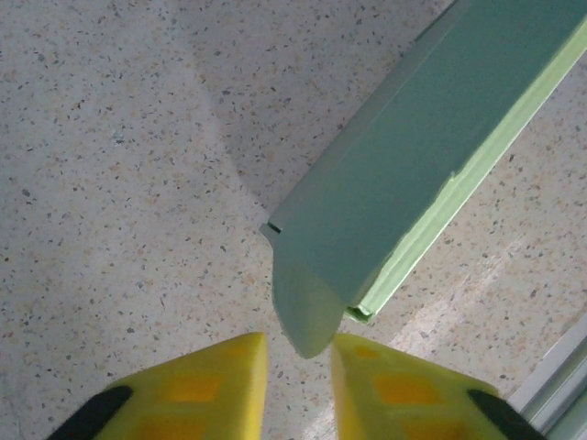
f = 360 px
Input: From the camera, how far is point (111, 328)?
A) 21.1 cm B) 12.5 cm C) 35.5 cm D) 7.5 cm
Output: A)
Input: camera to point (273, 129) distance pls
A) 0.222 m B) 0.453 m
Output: A)
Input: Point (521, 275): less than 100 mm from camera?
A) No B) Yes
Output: A)
